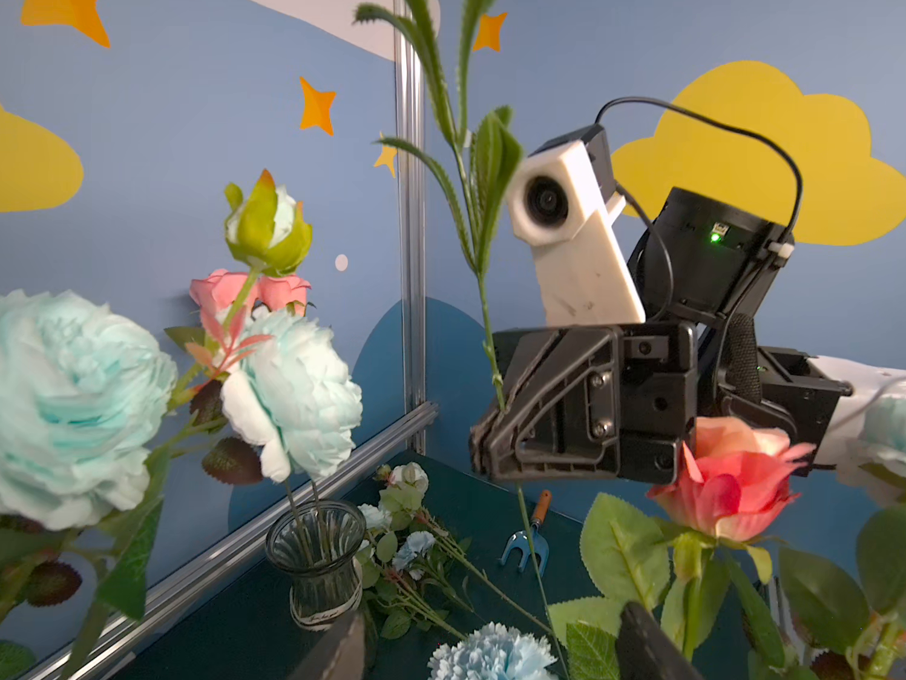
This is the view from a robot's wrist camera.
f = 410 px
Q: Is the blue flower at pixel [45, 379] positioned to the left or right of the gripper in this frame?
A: To bring the tool in line with the blue flower at pixel [45, 379], nudge it left.
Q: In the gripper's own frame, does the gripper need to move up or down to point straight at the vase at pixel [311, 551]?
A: In the tool frame, the vertical direction toward the vase at pixel [311, 551] is down.
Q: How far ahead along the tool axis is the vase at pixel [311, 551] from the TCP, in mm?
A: For the fingertips to be even with the vase at pixel [311, 551], the arm must advance 233 millimeters.
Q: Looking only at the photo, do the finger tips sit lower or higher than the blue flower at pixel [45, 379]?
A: In the photo, the finger tips appear lower than the blue flower at pixel [45, 379].
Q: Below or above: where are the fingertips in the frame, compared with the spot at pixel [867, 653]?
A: In the frame, the fingertips are above the spot at pixel [867, 653].
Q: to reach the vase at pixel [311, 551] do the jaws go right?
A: no
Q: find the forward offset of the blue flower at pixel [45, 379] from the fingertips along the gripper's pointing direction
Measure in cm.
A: The fingertips would draw level with the blue flower at pixel [45, 379] after a forward move of 4.0 centimeters.
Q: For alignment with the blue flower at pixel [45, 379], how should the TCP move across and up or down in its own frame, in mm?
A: Aligning the claw with the blue flower at pixel [45, 379] in the gripper's own frame takes 127 millimeters left and 35 millimeters up.
